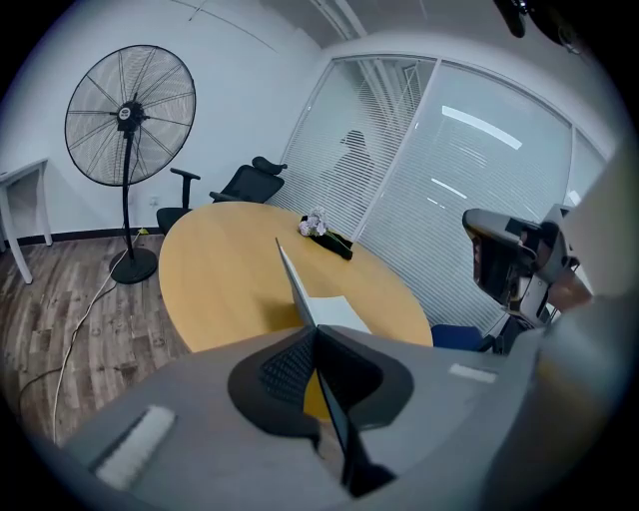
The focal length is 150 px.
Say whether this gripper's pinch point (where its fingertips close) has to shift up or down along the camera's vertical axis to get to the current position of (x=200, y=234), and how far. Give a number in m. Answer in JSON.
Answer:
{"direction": "up", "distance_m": 0.103}

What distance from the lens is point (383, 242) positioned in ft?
3.059

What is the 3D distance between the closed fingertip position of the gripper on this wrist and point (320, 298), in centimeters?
23.8

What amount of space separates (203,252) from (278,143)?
5.018 feet

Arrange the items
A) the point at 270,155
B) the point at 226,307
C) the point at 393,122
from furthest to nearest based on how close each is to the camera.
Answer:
the point at 270,155 > the point at 393,122 > the point at 226,307

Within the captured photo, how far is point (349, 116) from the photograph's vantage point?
960 millimetres

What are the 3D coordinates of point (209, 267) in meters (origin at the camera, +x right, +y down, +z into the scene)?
(-0.212, 0.030, 0.265)

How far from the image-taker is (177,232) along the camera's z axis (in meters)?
0.296

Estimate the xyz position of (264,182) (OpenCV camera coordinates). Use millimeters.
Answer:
(-430, -594, 1162)

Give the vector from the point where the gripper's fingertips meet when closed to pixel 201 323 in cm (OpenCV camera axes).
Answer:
(-16.9, 4.7, 6.1)

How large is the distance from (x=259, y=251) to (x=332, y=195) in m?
0.896

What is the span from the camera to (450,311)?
69.2 cm

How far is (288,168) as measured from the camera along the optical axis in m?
1.399

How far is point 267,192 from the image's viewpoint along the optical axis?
112.8 centimetres

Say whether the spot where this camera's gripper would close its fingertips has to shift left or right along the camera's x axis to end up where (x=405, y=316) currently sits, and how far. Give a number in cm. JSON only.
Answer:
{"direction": "right", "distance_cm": 29.9}

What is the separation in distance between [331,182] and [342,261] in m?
0.783

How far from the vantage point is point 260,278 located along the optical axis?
0.313m

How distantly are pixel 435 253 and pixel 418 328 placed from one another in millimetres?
552

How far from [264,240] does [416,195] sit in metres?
0.896

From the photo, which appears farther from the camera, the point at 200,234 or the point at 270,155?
the point at 270,155

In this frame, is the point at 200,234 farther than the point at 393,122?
No

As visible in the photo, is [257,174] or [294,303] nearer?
[294,303]

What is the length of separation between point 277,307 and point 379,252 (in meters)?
0.853

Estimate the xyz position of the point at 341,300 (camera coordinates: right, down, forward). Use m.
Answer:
(0.066, 0.121, 0.365)

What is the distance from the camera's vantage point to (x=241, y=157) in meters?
1.242

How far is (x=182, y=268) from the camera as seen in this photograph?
8.88 inches

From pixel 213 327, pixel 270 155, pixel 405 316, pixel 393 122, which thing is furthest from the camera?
pixel 270 155
